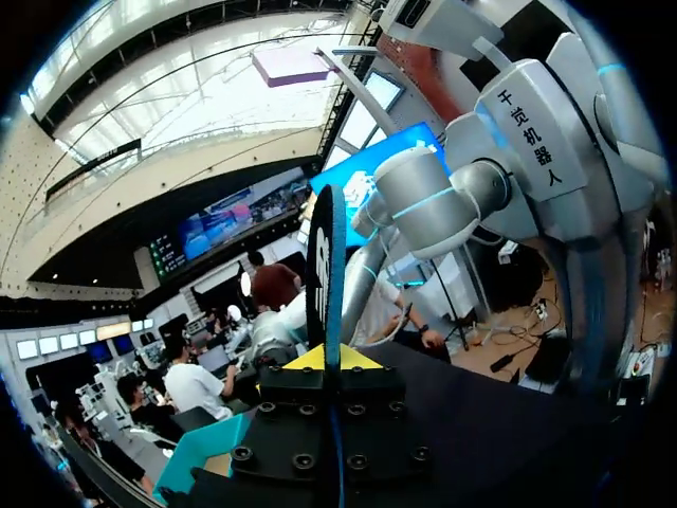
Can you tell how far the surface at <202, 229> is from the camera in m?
6.11 m
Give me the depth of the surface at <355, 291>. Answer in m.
0.59 m
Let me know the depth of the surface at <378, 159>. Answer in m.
1.52 m
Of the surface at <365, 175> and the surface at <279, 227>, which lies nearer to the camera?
The surface at <365, 175>
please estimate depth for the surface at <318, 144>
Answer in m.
6.22 m
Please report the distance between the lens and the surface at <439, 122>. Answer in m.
1.92 m
